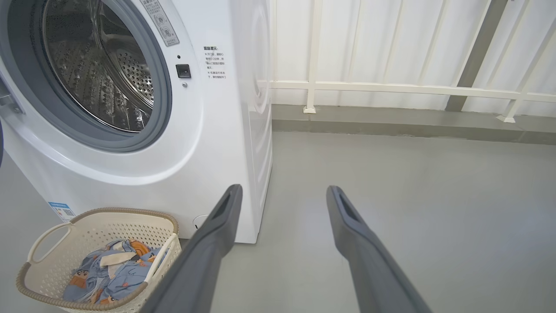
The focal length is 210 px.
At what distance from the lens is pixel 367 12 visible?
943mm

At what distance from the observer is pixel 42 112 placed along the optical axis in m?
0.41

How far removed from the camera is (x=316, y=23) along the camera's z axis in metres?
0.94

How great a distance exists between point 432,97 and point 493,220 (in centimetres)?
79.7

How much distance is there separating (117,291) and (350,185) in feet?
2.37

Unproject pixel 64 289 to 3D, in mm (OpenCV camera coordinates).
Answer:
(-466, 295, 440)

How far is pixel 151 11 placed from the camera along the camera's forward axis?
29.8cm

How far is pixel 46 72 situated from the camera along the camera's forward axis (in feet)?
1.33

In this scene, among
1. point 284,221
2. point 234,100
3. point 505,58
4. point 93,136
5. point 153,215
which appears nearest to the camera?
point 234,100

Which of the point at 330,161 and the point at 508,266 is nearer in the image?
the point at 508,266

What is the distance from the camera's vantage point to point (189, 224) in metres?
0.53

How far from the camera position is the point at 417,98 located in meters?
1.20

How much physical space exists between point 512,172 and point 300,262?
952mm

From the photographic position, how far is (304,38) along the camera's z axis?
3.318ft

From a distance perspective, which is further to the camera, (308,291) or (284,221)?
(284,221)

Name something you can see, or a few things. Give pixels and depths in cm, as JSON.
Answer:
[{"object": "basket", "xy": [100, 212], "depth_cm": 51.6}, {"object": "clothes", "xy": [108, 269], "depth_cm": 47.8}, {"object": "white railing", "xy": [390, 87], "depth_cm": 106.7}, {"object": "low kerb", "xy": [390, 121], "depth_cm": 110.5}]

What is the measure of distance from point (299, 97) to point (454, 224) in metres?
0.88

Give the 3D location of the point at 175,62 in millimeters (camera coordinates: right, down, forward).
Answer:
(-159, -146, 335)
